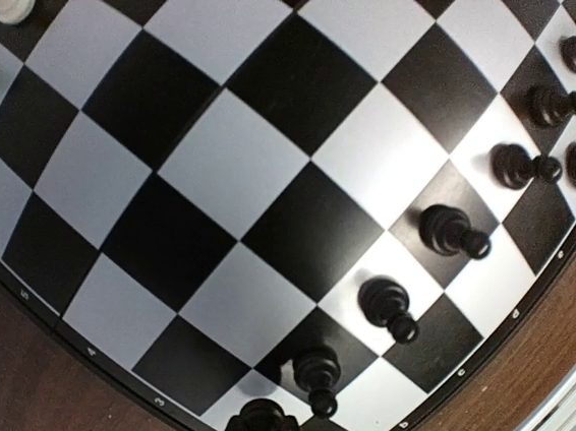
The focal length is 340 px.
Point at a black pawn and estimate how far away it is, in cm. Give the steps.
Position in the image: (317, 374)
Opposite edges: (302, 390), (339, 377)
Size in the image = √((339 − 302)² + (390 − 377)²) = 39 px
Physical size ≈ 1.3 cm
Distance = focal length × physical size / size in the image = 340 × 1.3 / 39 = 11.3 cm
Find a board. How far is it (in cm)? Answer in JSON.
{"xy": [230, 173], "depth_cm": 9.5}
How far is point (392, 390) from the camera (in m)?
0.115
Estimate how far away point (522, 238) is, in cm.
9.9
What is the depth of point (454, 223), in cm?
9.0
